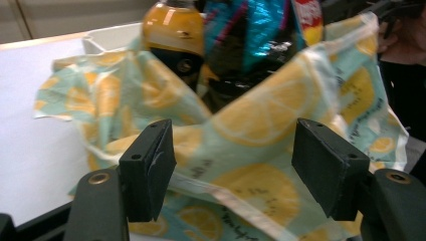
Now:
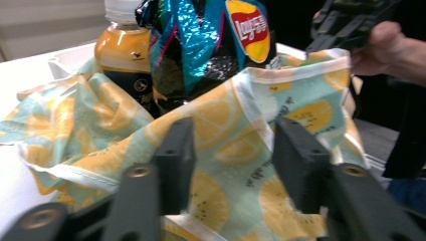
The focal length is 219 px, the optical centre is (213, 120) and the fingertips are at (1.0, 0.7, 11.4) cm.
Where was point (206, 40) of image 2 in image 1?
[272, 18]
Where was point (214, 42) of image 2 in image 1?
[279, 22]
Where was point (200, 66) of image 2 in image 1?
[262, 46]
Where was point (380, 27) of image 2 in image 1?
out of view
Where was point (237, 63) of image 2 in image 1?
[296, 47]
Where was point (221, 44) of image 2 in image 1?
[285, 25]
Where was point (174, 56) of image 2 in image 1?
[238, 33]
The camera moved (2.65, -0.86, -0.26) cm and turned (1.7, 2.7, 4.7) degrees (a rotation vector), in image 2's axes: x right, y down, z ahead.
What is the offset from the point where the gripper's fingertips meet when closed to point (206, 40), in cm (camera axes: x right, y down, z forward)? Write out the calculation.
In image 1: (272, 18)
Lens distortion: small
Corrected for the turn = (272, 18) rotated by (-1.7, -2.7, -4.7) degrees = (252, 23)
Shift in x = 252 - 206 = 46 px
Pixels from centre = 252 - 213 = 39 px
Depth = (focal length * move right - pixels from centre * move ahead) / shift = (219 * 2.65 - 39 * (-0.26)) / 46 = (580.35 - (-10.14)) / 46 = 590.49 / 46 = 12.8 cm
Right of the camera = (x - centre x) * depth / focal length = (206 - 213) * 12.8 / 219 = -0.4 cm
Down from the camera = (y - centre y) * depth / focal length = (40 - 120) * 12.8 / 219 = -4.7 cm
From the fingertips = (right, down, depth) - fingertips = (-0.4, -4.7, 12.8) - (1.0, 0.7, 11.4) = (-1.4, -5.4, 1.4) cm
Would closing now pinch that exact spot? no
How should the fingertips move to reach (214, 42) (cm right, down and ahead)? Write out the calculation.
In image 1: (279, 22)
Lens distortion: small
Corrected for the turn = (279, 22) rotated by (-1.7, -2.7, -4.7) degrees = (259, 26)
Shift in x = 259 - 214 = 45 px
Pixels from centre = 259 - 213 = 46 px
Depth = (focal length * move right - pixels from centre * move ahead) / shift = (219 * 2.65 - 46 * (-0.26)) / 45 = (580.35 - (-11.96)) / 45 = 592.31 / 45 = 13.2 cm
Right of the camera = (x - centre x) * depth / focal length = (214 - 213) * 13.2 / 219 = 0.1 cm
Down from the camera = (y - centre y) * depth / focal length = (42 - 120) * 13.2 / 219 = -4.7 cm
From the fingertips = (right, down, depth) - fingertips = (0.1, -4.7, 13.2) - (1.0, 0.7, 11.4) = (-0.9, -5.4, 1.8) cm
Would closing now pinch that exact spot? no
